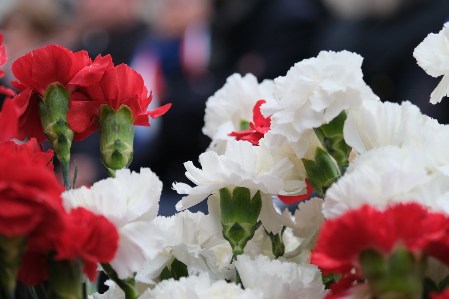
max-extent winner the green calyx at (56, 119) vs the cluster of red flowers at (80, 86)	The cluster of red flowers
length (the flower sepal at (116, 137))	3.7 cm
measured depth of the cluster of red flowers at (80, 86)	43.0 cm
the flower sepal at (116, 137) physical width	1.7 cm
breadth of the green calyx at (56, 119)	1.3 cm
